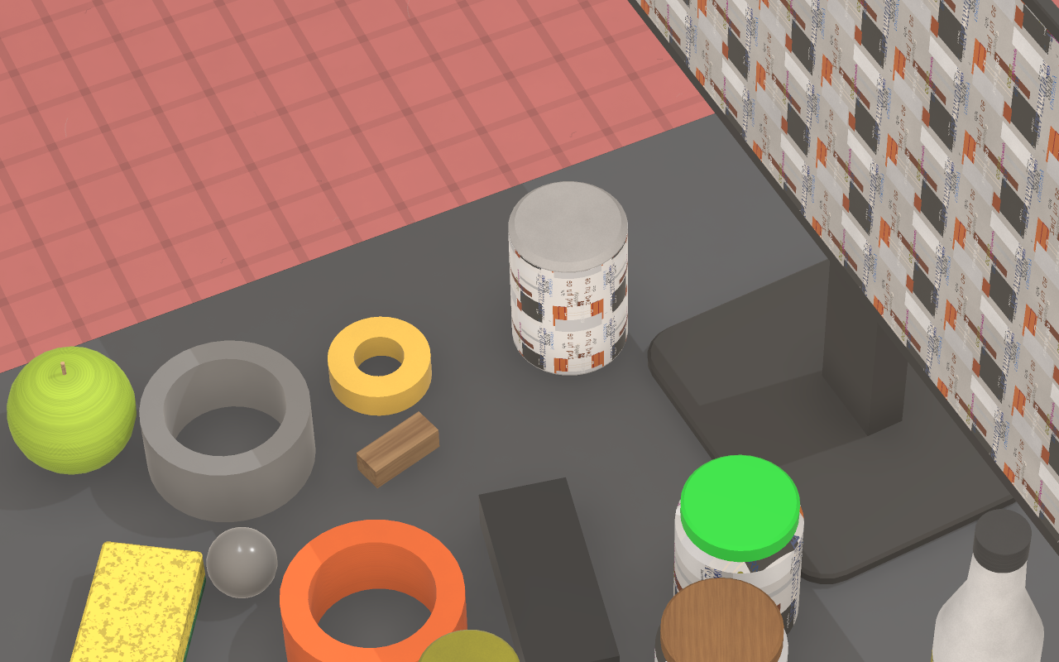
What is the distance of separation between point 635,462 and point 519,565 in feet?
0.414

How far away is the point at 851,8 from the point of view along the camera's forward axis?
1.969 m

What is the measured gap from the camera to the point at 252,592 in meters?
2.149

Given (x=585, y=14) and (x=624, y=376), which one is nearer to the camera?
(x=624, y=376)

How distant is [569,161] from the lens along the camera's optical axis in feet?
10.568

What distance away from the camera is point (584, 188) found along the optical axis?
222.5cm

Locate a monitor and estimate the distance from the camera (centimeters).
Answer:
(912, 252), 202.3 centimeters

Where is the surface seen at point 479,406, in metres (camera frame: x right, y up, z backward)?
(-0.032, -0.048, -2.258)

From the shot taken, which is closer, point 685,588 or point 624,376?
point 685,588

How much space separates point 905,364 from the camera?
2187mm

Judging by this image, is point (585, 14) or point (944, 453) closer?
point (944, 453)

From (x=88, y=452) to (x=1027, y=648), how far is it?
0.598 metres

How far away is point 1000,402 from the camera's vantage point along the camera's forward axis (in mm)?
1993

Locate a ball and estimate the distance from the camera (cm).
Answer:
(241, 562), 213.8 cm

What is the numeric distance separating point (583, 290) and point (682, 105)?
1.079 meters

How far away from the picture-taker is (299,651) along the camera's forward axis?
82.48 inches

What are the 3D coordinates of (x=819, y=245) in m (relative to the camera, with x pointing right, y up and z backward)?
(0.174, 0.051, -2.148)

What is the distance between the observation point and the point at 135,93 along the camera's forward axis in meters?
3.285

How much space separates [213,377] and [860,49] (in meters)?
0.495
